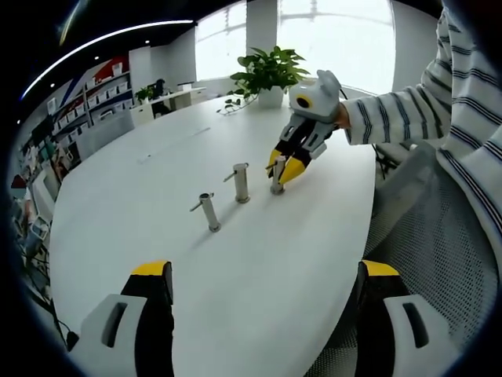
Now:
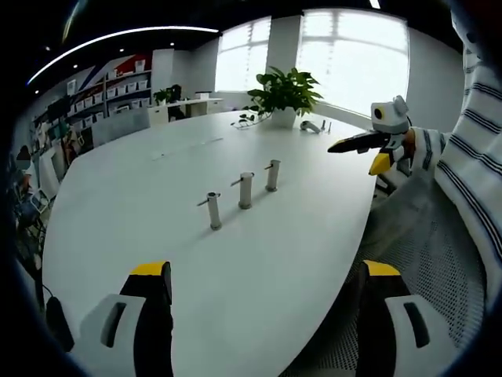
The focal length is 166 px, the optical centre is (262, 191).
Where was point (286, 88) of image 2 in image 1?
[270, 67]
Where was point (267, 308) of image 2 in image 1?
[280, 310]
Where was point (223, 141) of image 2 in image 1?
[211, 131]
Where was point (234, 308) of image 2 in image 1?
[246, 315]
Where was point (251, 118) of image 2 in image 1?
[237, 103]
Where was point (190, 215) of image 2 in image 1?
[186, 218]
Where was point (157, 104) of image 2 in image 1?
[140, 104]
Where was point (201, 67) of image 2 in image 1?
[180, 60]
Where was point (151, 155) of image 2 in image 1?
[139, 157]
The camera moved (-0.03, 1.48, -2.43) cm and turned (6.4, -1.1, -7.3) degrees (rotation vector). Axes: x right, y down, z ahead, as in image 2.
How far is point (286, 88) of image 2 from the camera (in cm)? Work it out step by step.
Match in image 1: (270, 67)
Lens distortion: too large to triangulate
Estimated depth ≈ 74.1 cm
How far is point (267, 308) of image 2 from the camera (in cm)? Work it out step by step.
Match in image 1: (280, 310)
Lens distortion: too large to triangulate
Estimated depth ≈ 15.7 cm
